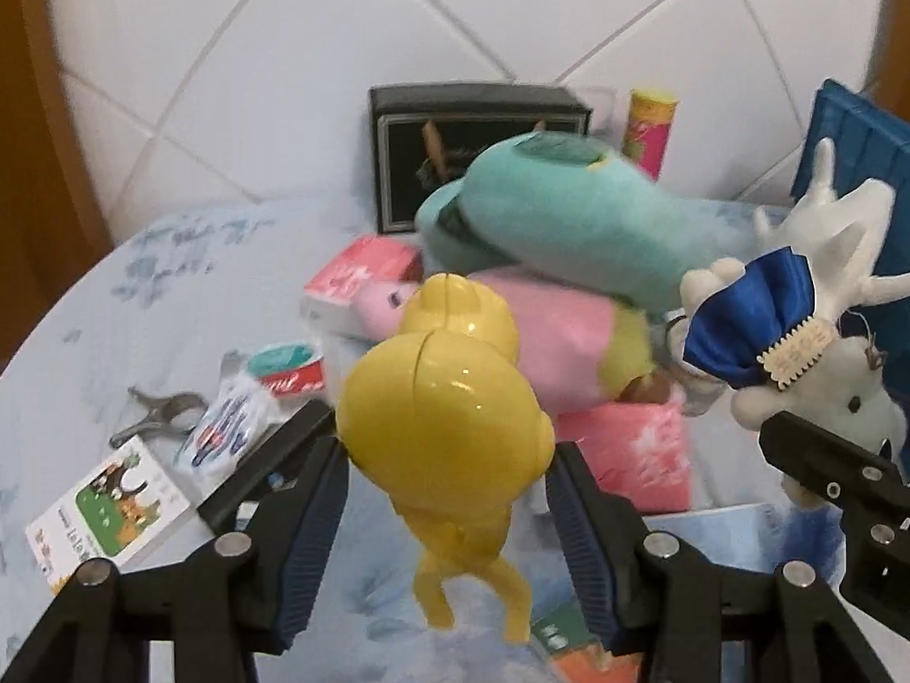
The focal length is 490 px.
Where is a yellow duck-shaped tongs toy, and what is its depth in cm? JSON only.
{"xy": [444, 417], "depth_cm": 9.4}
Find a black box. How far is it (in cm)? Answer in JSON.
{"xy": [468, 138], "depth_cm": 56.7}
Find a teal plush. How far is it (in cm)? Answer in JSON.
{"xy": [571, 234], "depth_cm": 30.2}
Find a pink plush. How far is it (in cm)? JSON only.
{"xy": [555, 345], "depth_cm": 31.7}
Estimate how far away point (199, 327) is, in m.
0.508
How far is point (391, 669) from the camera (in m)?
0.268
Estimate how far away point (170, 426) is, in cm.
39.2
